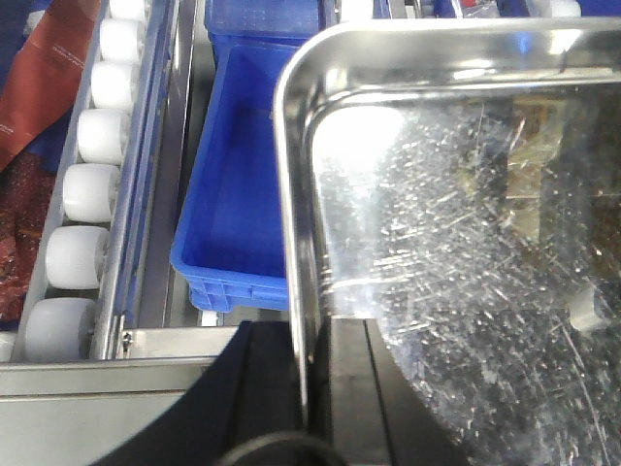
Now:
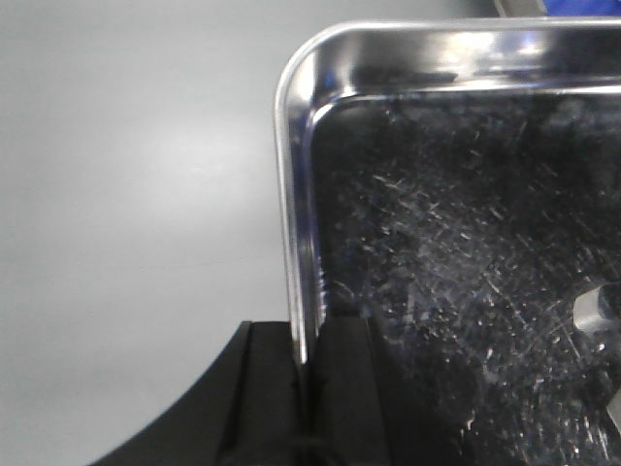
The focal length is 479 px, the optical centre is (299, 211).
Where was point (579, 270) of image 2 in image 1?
[578, 269]
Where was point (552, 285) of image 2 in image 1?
[551, 285]
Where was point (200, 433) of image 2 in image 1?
on the gripper
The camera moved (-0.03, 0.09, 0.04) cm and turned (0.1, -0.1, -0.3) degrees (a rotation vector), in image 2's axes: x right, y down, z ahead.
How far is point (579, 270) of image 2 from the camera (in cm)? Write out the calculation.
In image 1: (578, 269)
Lens distortion: small
Corrected for the turn = (578, 269) rotated by (-0.1, 0.1, 0.3) degrees = (579, 271)
Disparity in y = 271 − 270 = 1 px, too small to triangulate
Depth ≈ 14.5 cm
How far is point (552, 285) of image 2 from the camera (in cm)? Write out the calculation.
In image 1: (551, 285)
Lens distortion: small
Corrected for the turn = (551, 285) rotated by (-0.1, 0.1, 0.3) degrees = (552, 287)
Disparity in y = 287 − 285 = 2 px, too small to triangulate
Depth ≈ 13.9 cm
